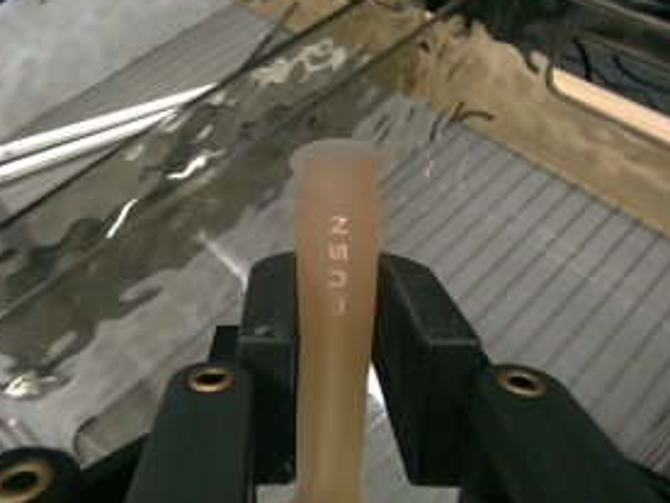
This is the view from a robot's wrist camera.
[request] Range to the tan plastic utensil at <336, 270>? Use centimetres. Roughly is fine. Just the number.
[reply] 9
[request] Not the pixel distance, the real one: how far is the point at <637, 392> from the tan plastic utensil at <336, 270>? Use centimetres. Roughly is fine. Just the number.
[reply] 17
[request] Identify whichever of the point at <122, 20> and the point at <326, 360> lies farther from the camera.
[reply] point at <122, 20>
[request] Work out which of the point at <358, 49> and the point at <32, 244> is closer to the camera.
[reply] point at <32, 244>
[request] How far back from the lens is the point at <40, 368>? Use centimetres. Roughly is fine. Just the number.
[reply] 16
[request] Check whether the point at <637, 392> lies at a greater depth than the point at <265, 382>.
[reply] Yep.
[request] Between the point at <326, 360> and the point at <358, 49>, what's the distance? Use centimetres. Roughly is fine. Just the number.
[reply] 20
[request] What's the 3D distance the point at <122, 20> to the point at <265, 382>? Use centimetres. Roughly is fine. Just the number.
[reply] 31
